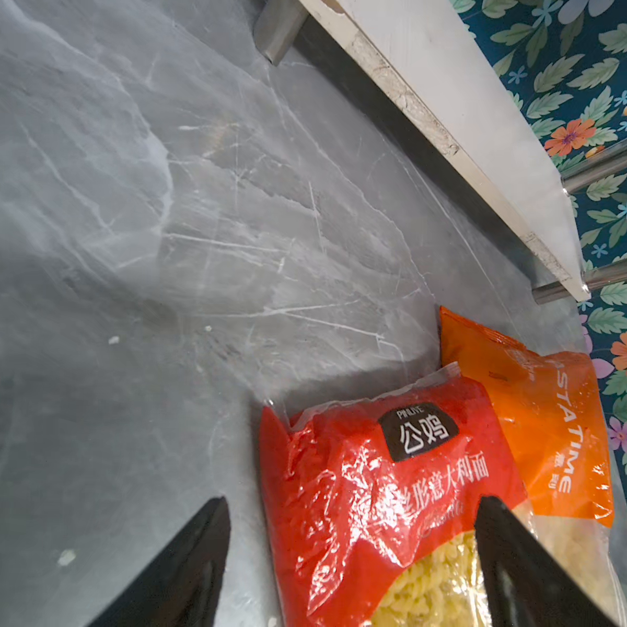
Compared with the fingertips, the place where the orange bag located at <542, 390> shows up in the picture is higher.
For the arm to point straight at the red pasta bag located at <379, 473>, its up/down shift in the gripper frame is 2.0 in down.
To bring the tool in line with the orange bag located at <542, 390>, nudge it right.
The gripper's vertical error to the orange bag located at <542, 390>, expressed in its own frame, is 3.9 in down.
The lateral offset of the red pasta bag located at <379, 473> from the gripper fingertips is 0.3 in to the right.
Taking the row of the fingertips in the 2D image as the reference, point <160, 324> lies above it.
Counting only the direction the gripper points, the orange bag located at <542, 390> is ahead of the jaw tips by 6.9 in.
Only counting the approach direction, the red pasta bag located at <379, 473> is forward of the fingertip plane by 2.1 in.
